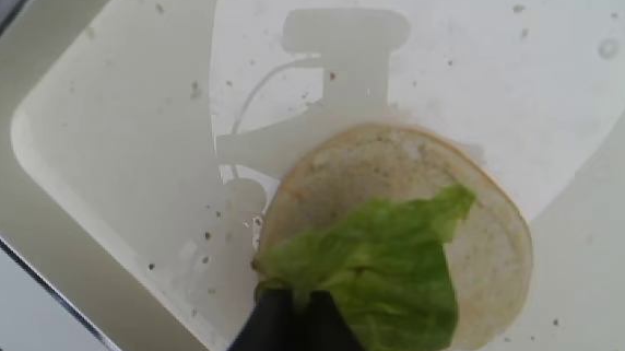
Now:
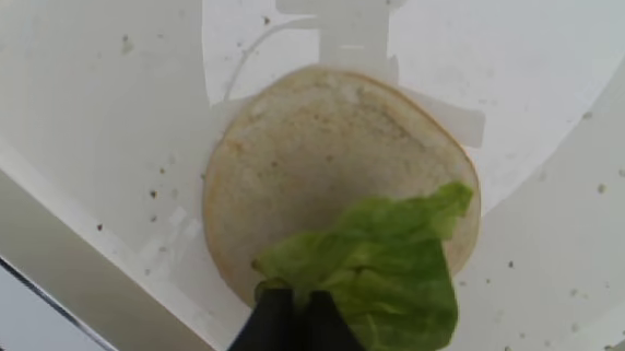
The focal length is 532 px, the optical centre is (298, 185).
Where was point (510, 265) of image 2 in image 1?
[555, 322]
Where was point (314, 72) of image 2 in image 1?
[373, 127]
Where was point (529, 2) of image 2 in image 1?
[584, 72]
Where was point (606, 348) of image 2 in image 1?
out of view
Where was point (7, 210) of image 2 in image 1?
[62, 244]
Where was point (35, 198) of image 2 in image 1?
[88, 232]
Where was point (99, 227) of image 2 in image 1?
[148, 264]
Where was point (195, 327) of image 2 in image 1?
out of view
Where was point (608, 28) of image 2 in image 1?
out of view
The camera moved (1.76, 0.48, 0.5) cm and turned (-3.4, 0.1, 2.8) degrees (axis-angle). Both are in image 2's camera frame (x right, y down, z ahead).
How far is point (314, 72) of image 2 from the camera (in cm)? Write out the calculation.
In image 1: (373, 127)
Lens distortion: small
Corrected for the turn = (373, 127) rotated by (3.4, -0.1, -2.8) degrees = (369, 91)
Shift in x = 369 - 314 = 55 px
Pixels from centre = 369 - 298 = 71 px
Depth = (focal length · move right - pixels from centre · move ahead) / shift = (532 · 1.76 - 71 · 0.5) / 55 = (936.32 - 35.5) / 55 = 900.82 / 55 = 16.4 cm
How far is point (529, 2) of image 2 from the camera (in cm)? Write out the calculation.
In image 1: (584, 72)
Lens distortion: small
Corrected for the turn = (584, 72) rotated by (3.4, -0.1, -2.8) degrees = (580, 25)
Shift in x = 580 - 529 = 51 px
Pixels from centre = 580 - 298 = 282 px
Depth = (focal length · move right - pixels from centre · move ahead) / shift = (532 · 1.76 - 282 · 0.5) / 51 = (936.32 - 141) / 51 = 795.32 / 51 = 15.6 cm
